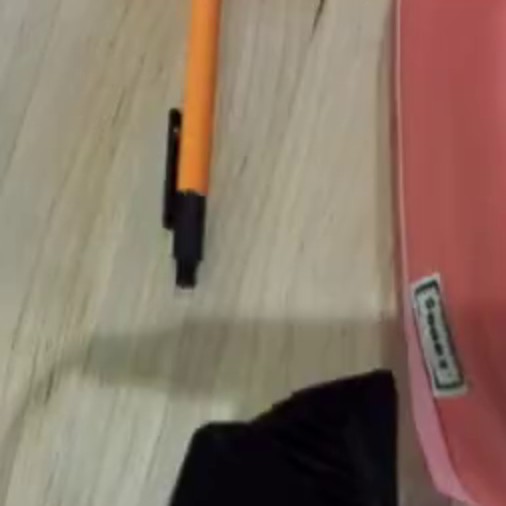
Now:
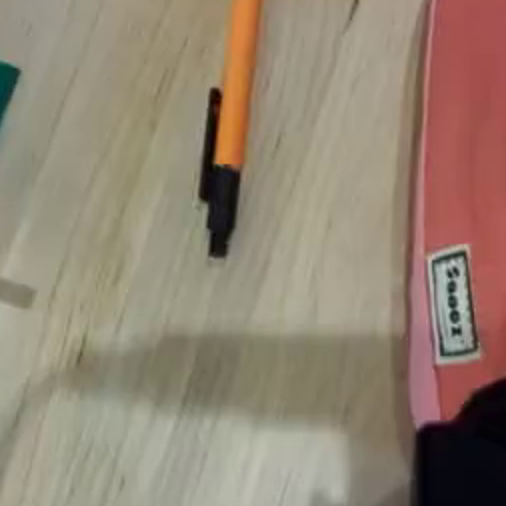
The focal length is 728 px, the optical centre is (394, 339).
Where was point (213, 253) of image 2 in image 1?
[180, 283]
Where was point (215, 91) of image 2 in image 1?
[175, 111]
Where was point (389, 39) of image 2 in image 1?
[356, 45]
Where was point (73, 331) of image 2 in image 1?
[38, 371]
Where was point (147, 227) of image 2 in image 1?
[110, 258]
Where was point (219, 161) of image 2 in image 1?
[182, 186]
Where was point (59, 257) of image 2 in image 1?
[20, 295]
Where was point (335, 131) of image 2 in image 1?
[303, 146]
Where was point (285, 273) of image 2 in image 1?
[257, 300]
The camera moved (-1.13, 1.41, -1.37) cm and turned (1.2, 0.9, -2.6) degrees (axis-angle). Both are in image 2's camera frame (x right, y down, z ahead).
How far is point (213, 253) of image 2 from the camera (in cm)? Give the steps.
Match in image 1: (180, 283)
Lens distortion: small
With the camera's turn undone = (180, 283) rotated by (-1.2, -0.9, 2.6) degrees = (170, 288)
Parallax in x = 170 - 213 = -43 px
Pixels from centre = 170 - 394 = -224 px
Depth = (focal length * move right - pixels from centre * move ahead) / parallax = (728 * (-1.13) - (-224) * (-1.37)) / (-43) = (-822.64 - 306.88) / (-43) = -1129.52 / (-43) = 26.3 cm
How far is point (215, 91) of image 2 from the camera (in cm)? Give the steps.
Match in image 1: (175, 111)
Lens distortion: small
With the camera's turn undone = (175, 111) rotated by (-1.2, -0.9, 2.6) degrees = (174, 117)
Parallax in x = 174 - 215 = -41 px
Pixels from centre = 174 - 394 = -220 px
Depth = (focal length * move right - pixels from centre * move ahead) / parallax = (728 * (-1.13) - (-220) * (-1.37)) / (-41) = (-822.64 - 301.4) / (-41) = -1124.04 / (-41) = 27.4 cm
